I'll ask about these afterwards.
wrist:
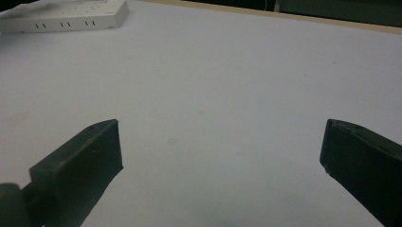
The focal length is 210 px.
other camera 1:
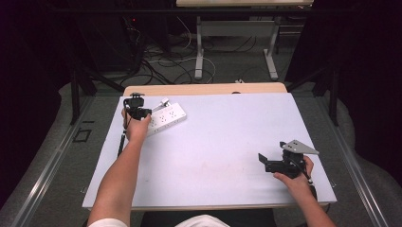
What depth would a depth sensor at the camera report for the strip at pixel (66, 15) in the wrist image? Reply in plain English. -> Roughly 36 centimetres from the viewpoint.
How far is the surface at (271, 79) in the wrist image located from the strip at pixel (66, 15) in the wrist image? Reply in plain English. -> Roughly 36 centimetres in a straight line.
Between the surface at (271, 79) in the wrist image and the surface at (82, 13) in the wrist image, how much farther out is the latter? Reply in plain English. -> It's 12 centimetres deeper.
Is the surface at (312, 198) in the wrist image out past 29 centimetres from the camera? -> nope
